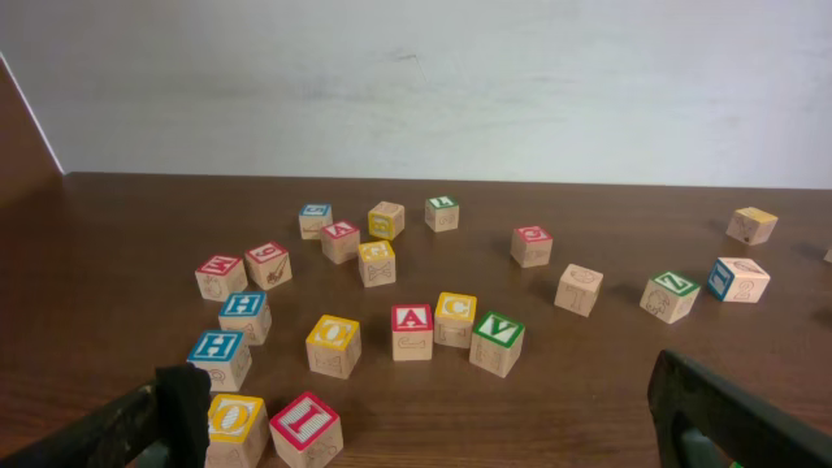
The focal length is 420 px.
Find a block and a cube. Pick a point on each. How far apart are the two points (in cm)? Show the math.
Block: at (333, 339), depth ~ 29.9 cm
Cube: at (737, 278), depth ~ 37.3 cm
Gap across the image ~ 34.8 cm
Depth gap = 37.3 - 29.9 = 7.4 cm
Straight-line distance = sqrt(gap across the image**2 + depth gap**2) = sqrt(34.8**2 + 7.4**2) = 35.6 cm
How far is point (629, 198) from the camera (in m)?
0.579
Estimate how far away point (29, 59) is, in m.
0.557
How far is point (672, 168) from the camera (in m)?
0.604
